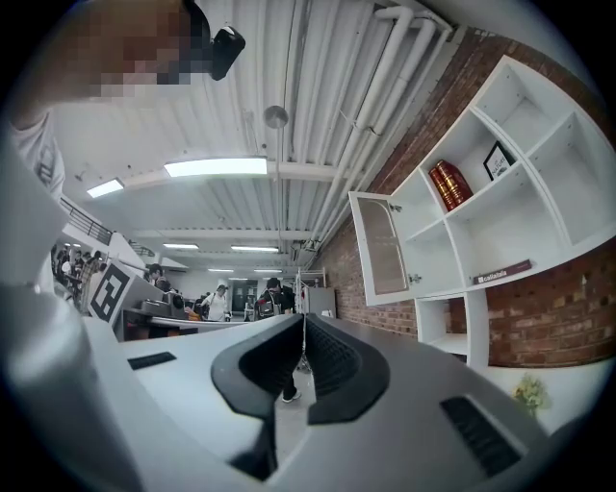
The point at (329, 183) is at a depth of 205.9 cm.
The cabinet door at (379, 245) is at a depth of 71.5 cm.
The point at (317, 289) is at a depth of 258.7 cm.
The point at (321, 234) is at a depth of 285.8 cm.
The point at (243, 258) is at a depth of 404.8 cm.
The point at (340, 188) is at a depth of 176.6 cm.
